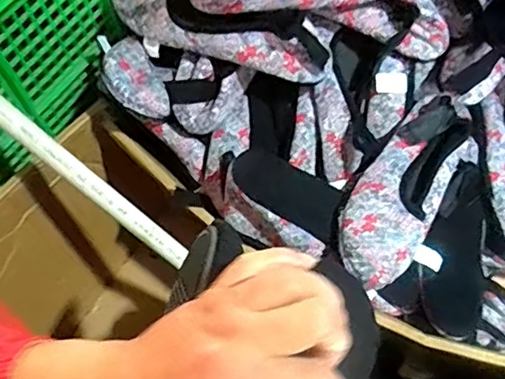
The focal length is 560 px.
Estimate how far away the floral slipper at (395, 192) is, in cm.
60.3
